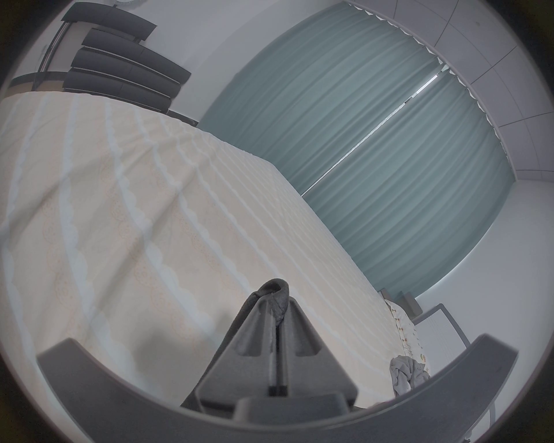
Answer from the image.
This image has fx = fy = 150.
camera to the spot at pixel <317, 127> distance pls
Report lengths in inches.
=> About 48.1 inches.
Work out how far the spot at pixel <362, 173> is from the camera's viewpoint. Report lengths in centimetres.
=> About 118.4 centimetres.
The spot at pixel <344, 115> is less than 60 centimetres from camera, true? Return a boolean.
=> False
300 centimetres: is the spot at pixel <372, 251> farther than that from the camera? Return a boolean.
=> False
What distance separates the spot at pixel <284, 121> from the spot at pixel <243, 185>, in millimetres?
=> About 1271 millimetres.
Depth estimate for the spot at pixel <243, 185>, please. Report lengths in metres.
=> About 0.406 metres.
